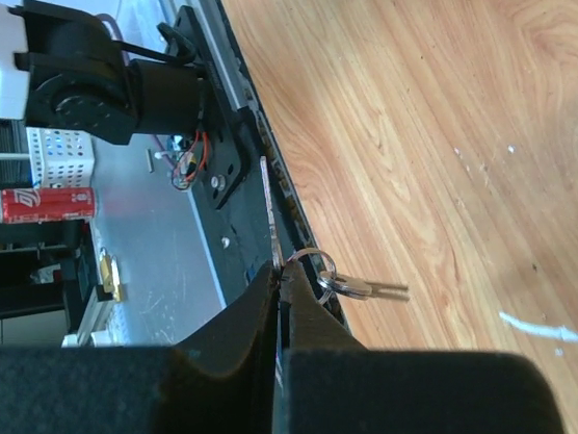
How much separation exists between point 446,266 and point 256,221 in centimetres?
17.5

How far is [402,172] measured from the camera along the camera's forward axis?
0.231 meters

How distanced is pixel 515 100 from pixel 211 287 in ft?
1.048

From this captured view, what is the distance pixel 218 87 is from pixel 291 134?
114 mm

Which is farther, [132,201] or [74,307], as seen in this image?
[74,307]

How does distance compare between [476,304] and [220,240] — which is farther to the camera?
[220,240]

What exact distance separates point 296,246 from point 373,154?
0.097 metres

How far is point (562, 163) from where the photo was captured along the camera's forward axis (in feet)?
0.542

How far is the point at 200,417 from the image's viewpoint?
0.149 ft

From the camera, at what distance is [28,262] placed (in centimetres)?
445.8

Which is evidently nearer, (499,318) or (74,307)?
(499,318)

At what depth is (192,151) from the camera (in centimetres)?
42.2

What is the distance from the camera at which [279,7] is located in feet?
1.035

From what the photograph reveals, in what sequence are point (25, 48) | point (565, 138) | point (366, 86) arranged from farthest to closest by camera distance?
1. point (25, 48)
2. point (366, 86)
3. point (565, 138)

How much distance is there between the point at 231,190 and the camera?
375 mm

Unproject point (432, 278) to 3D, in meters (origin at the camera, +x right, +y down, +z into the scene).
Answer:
(0.071, 0.030, 0.218)

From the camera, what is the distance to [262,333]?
0.286ft

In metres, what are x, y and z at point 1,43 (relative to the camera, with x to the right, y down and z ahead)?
(-0.190, -0.115, 0.298)

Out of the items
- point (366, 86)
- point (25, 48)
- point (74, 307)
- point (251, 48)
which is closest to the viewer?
point (366, 86)

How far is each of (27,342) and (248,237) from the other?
435.0 centimetres

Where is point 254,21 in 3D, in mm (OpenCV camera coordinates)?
(-27, -151, 345)

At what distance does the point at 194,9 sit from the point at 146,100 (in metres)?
0.131

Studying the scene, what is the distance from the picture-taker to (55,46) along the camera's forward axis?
315 millimetres
